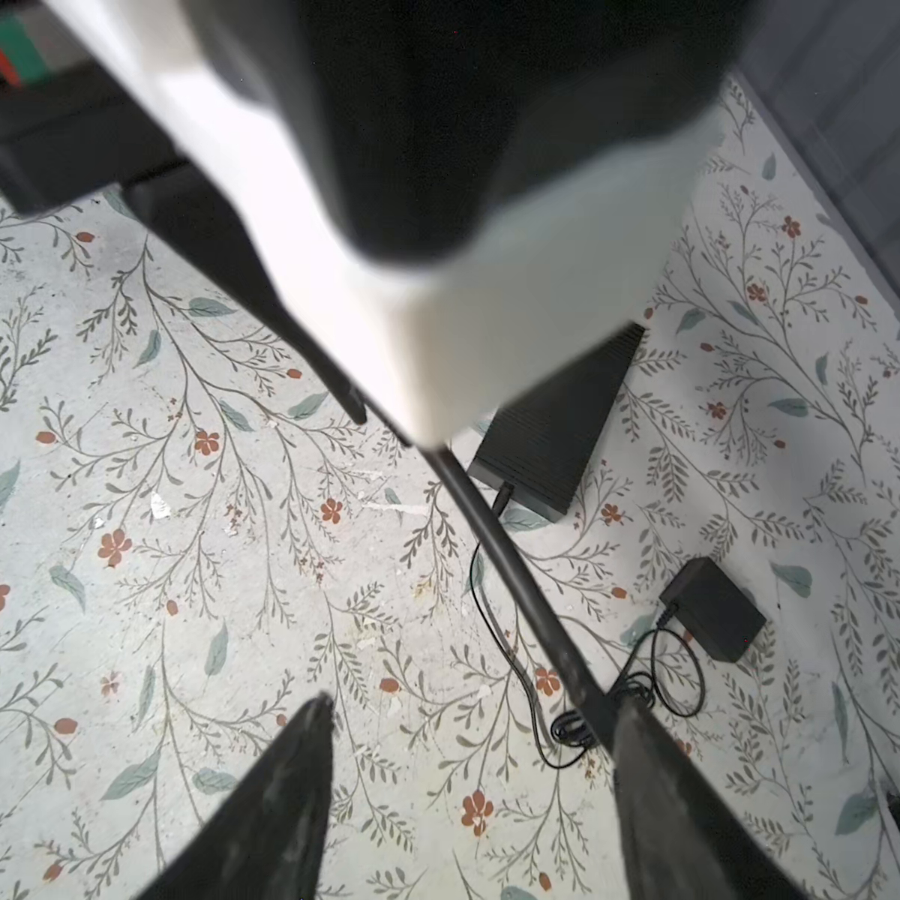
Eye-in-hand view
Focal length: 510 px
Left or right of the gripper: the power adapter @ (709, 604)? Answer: right
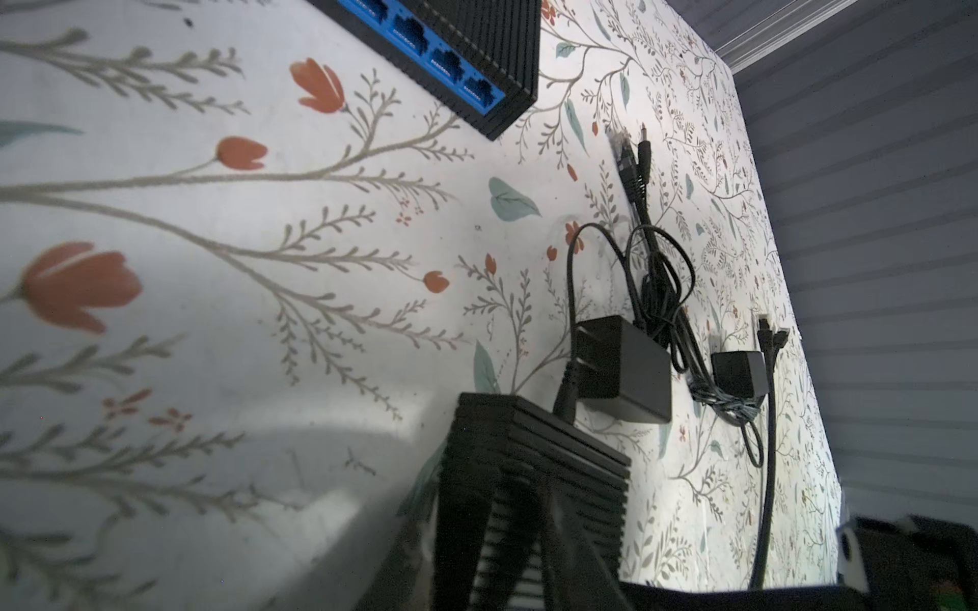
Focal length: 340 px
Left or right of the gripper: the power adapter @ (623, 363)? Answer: right
